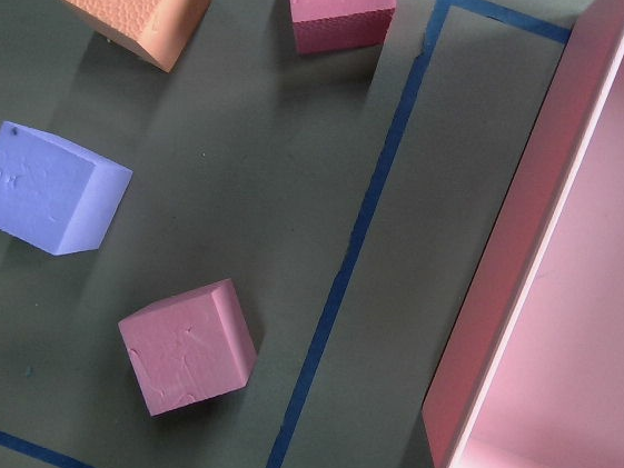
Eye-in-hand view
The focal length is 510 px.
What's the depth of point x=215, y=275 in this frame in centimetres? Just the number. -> 35.7
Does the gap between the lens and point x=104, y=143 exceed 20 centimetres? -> yes
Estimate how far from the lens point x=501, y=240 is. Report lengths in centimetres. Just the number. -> 31.9
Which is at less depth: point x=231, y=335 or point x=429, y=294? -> point x=231, y=335
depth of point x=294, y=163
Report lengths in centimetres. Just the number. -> 35.3
